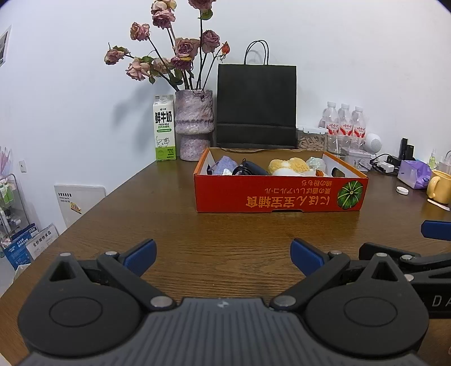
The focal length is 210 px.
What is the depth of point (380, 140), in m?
0.645
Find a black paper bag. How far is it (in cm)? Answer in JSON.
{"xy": [256, 107], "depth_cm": 62.9}
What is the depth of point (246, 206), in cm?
36.3
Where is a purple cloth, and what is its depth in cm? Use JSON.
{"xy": [224, 165], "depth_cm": 46.6}
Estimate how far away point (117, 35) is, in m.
0.652
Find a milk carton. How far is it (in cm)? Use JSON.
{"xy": [165, 128], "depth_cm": 69.5}
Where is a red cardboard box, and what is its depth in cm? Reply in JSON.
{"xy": [279, 197], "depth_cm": 35.4}
